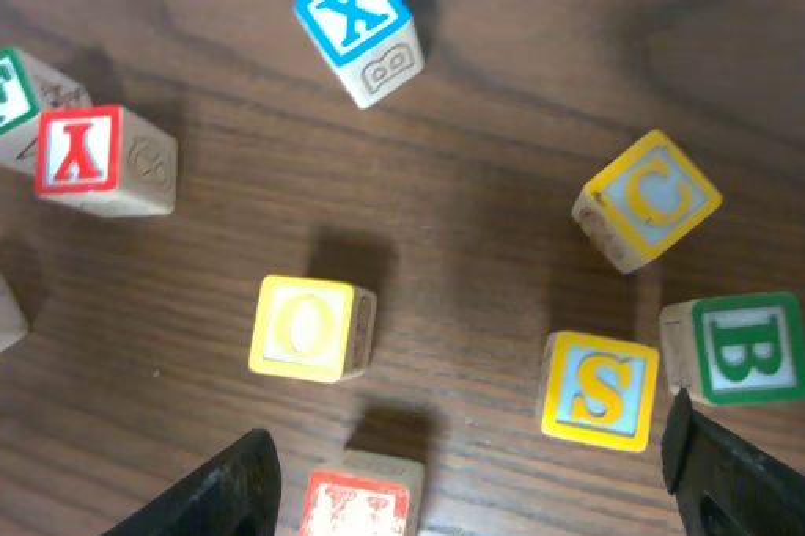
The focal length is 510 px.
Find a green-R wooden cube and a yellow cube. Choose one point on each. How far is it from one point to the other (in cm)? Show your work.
Green-R wooden cube: pixel (733, 337), depth ≈ 14.3 cm
Yellow cube: pixel (313, 330), depth ≈ 15.5 cm
Difference in the image plane ≈ 12.2 cm
Depth difference = 15.5 - 14.3 = 1.2 cm
Total distance = √(difference in the image plane² + depth difference²) = √(12.2² + 1.2²) = 12.3 cm
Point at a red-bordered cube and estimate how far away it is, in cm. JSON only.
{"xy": [107, 154], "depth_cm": 16.8}
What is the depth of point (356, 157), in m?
0.19
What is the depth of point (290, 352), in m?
0.15
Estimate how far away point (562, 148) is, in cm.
18.6
